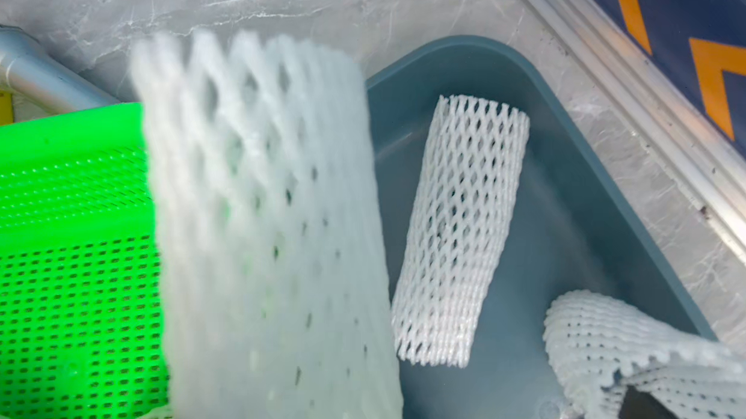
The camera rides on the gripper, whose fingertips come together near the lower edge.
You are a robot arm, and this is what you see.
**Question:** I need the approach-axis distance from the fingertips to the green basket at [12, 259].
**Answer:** Looks like 19.2 centimetres.

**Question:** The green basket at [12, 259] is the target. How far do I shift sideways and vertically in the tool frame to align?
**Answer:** The gripper should go 32.5 centimetres to the left and 10.1 centimetres down.

